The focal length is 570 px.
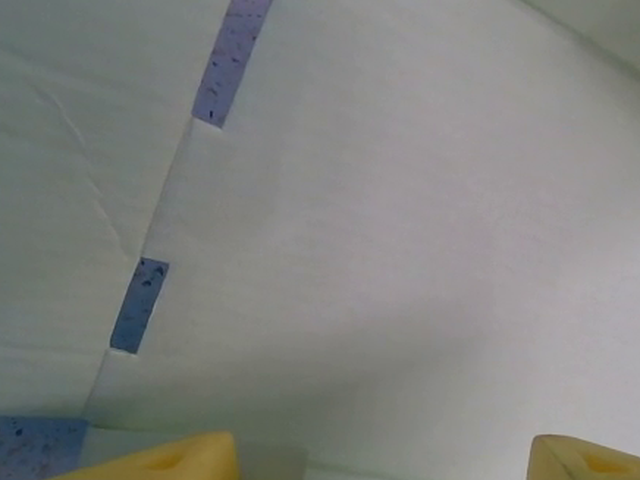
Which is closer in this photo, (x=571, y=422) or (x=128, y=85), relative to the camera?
(x=128, y=85)

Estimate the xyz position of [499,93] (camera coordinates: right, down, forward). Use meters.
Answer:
(0.029, -0.024, 0.092)

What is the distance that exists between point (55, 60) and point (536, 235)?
0.08 m

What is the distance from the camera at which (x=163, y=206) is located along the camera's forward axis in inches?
3.49

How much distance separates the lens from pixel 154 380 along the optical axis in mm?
99

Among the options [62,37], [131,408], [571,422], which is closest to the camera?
[62,37]

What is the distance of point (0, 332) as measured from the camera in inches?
3.56

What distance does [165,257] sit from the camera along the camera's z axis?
0.09 meters

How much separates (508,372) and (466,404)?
11 mm

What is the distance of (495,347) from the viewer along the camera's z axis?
0.368 ft

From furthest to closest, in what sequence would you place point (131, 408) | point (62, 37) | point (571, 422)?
point (571, 422) > point (131, 408) > point (62, 37)

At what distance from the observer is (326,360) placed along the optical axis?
4.13 inches

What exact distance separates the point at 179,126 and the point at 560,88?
6.2cm

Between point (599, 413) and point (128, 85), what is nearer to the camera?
point (128, 85)

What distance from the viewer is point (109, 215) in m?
0.09

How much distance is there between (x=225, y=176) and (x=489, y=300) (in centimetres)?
5.5

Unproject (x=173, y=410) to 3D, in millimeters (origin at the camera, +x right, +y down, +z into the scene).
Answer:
(-25, 30, 102)

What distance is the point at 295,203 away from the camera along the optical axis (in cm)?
9.2

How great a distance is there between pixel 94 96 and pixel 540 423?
0.356 feet

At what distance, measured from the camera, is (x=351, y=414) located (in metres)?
0.11

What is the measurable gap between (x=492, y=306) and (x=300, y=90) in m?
0.06

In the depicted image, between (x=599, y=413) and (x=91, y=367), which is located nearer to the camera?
(x=91, y=367)

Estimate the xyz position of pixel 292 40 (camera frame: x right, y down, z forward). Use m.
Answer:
(-0.004, -0.028, 0.083)
